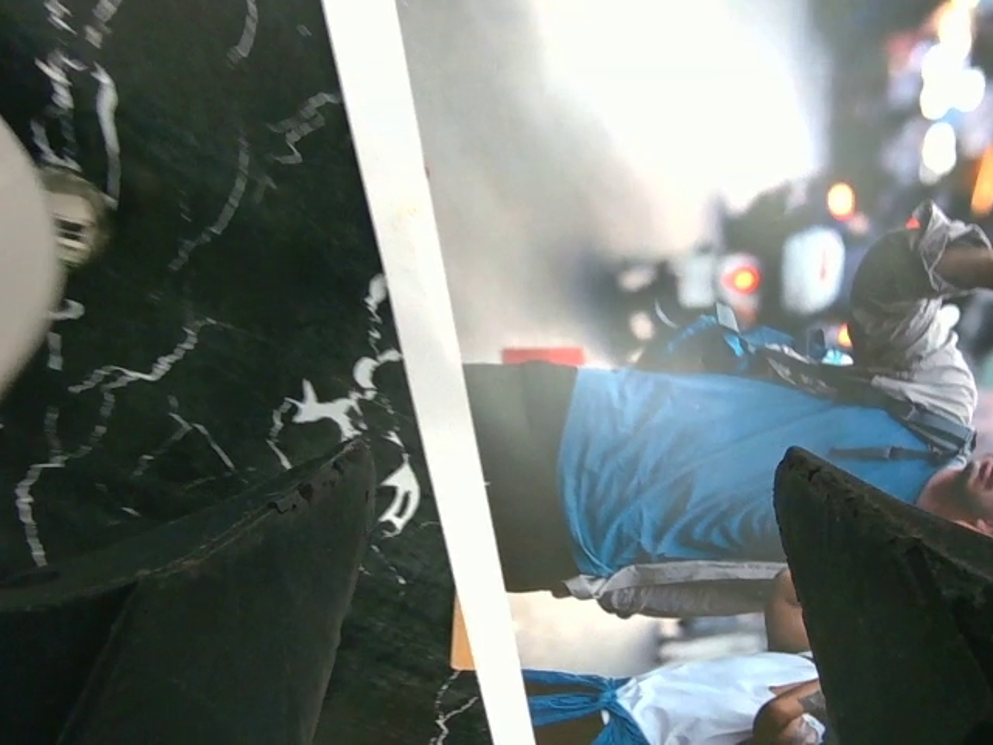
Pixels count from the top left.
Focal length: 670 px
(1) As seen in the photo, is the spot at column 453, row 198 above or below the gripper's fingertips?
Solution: above
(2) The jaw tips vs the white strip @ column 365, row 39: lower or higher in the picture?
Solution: lower
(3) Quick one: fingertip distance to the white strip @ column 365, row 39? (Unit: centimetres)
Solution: 11.2 cm
